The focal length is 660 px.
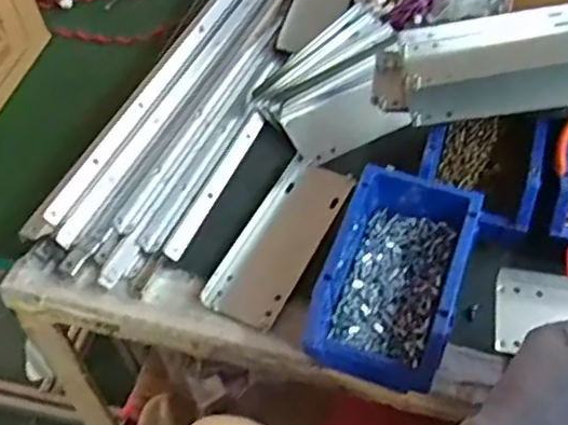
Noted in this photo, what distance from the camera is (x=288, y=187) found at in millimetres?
623

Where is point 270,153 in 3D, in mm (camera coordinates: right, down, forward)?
(-13, -59, 656)

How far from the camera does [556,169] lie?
532 millimetres

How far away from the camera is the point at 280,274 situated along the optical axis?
1.858 feet

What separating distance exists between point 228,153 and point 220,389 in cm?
29.8

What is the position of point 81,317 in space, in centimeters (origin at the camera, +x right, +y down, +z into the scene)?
(-16.7, 8.7, 55.6)

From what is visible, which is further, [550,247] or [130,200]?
[130,200]

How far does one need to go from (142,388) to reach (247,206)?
38.8cm

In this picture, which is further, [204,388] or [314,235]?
[204,388]

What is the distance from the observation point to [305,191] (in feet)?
2.030

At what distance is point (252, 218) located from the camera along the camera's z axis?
61.3cm

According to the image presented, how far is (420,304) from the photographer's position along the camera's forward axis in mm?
519

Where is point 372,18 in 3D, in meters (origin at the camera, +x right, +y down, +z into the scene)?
(0.098, -0.216, 0.727)

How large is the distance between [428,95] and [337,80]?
0.141 m

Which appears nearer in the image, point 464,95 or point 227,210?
point 464,95

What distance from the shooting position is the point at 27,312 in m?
0.581

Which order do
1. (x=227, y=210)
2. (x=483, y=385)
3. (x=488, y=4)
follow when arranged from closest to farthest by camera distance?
(x=483, y=385)
(x=227, y=210)
(x=488, y=4)

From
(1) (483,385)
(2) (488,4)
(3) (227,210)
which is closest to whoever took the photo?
(1) (483,385)

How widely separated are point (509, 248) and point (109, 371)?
0.737 m

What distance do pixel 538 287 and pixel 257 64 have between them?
0.397 meters

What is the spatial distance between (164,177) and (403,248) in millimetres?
229

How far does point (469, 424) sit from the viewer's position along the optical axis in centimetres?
35.5

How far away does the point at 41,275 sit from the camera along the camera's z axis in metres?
0.572
